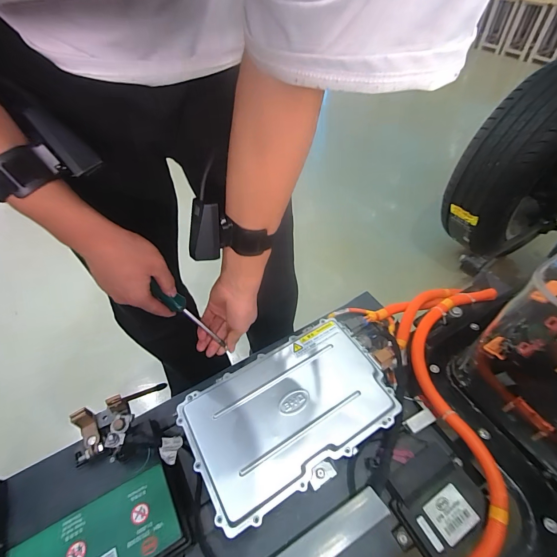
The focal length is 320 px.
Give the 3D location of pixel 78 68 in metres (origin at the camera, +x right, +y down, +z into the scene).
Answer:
(-0.196, -0.206, 0.310)

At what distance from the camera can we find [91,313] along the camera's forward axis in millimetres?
1289

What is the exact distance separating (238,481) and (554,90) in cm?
110.2

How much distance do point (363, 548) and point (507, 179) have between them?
2.997 feet

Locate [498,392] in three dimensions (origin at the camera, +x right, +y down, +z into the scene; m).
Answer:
(0.358, 0.186, 0.515)

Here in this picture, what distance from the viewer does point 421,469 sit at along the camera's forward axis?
1.605 feet

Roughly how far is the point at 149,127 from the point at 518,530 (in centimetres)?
71.0

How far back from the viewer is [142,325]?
592 millimetres

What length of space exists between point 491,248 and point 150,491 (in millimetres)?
1038

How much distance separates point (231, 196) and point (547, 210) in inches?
44.78

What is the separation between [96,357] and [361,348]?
3.572 ft

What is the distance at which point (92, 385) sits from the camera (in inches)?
46.08

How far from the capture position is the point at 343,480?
50.8cm

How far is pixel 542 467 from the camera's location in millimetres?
453

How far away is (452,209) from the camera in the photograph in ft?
3.195

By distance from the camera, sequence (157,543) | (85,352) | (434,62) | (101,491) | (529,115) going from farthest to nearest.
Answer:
(85,352)
(529,115)
(101,491)
(157,543)
(434,62)

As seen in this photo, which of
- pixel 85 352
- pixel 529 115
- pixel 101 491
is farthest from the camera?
pixel 85 352

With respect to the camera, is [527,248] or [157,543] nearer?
[157,543]

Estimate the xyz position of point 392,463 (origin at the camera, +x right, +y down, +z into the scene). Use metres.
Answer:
(0.181, 0.291, 0.499)

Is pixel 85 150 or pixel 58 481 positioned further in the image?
pixel 58 481

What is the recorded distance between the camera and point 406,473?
0.488m

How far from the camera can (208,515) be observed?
487 millimetres

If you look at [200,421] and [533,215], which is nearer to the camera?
[200,421]
